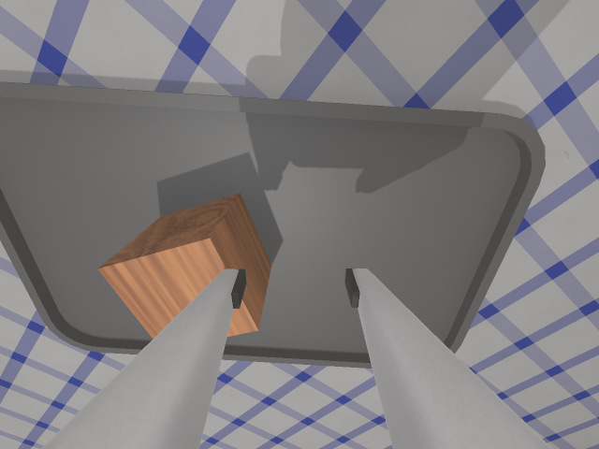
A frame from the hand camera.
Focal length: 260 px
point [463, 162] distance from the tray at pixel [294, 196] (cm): 8.5
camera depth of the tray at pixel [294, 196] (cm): 13.7
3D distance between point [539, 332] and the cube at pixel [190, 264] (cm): 23.2
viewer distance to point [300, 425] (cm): 24.0
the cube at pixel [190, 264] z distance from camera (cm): 9.9
